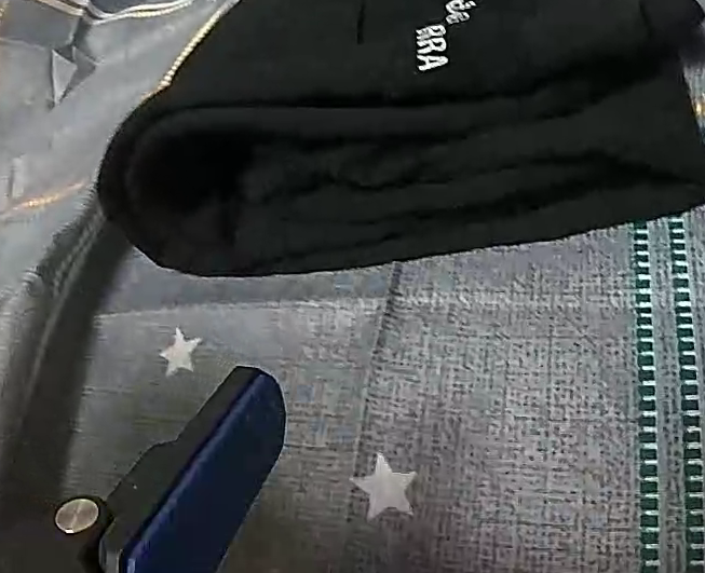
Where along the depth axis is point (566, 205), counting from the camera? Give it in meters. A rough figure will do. Approx. 0.18 meters
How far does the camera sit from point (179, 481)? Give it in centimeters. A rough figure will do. Approx. 9 centimeters
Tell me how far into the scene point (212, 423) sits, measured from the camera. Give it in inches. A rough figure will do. Approx. 4 inches
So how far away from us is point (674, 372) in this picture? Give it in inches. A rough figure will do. Approx. 6 inches
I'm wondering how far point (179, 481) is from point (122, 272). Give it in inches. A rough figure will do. Approx. 7 inches
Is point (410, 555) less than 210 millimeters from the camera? Yes
